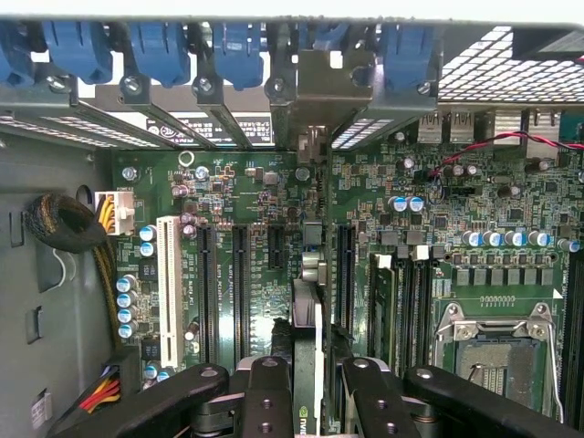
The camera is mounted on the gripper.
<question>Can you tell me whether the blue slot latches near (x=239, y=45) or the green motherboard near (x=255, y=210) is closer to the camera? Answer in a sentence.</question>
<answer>Out of the blue slot latches near (x=239, y=45) and the green motherboard near (x=255, y=210), closest to the camera is the blue slot latches.</answer>
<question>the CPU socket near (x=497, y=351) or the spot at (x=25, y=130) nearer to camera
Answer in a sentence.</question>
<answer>For the CPU socket near (x=497, y=351) versus the spot at (x=25, y=130), closer to the camera is the spot at (x=25, y=130).</answer>
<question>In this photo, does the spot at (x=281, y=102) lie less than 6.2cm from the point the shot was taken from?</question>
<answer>No.</answer>
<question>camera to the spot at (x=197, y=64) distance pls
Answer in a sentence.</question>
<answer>Along the camera's viewing axis, the spot at (x=197, y=64) is 9.5cm out.</answer>
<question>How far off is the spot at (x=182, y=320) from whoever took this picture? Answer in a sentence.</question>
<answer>The distance between the lens and the spot at (x=182, y=320) is 21.2cm.</answer>
